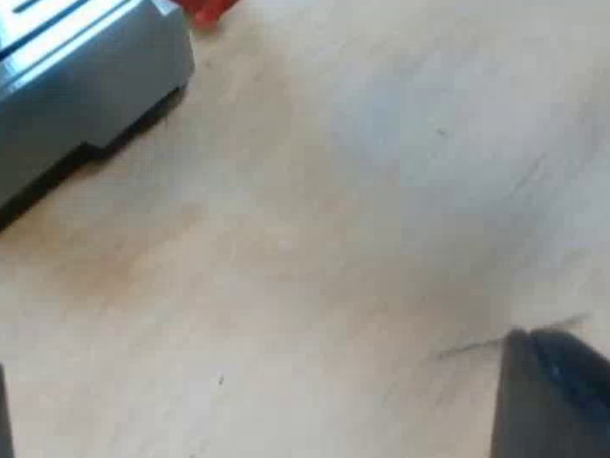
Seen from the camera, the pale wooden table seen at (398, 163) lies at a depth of 0.469 m.
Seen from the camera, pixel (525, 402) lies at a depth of 0.111 m.
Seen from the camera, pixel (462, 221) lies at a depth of 0.447 m.
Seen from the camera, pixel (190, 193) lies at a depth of 0.436 m.
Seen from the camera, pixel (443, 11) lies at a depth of 0.568 m.
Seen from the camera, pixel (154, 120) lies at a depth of 0.468 m.
